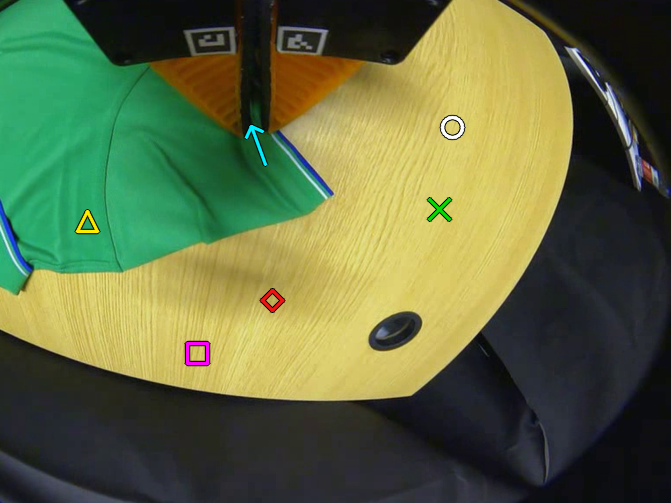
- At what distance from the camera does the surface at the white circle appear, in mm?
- Somewhere near 172 mm.
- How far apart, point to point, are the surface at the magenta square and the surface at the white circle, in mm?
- Roughly 292 mm in a straight line.
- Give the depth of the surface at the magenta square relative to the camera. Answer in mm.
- Maybe 210 mm.
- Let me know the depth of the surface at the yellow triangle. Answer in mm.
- Around 126 mm.
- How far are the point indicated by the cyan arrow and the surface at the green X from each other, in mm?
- I'd say 148 mm.
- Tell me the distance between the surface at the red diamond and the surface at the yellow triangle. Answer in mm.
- roughly 149 mm
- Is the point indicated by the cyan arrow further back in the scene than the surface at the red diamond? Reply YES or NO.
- NO.
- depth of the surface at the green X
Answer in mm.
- Approximately 202 mm.
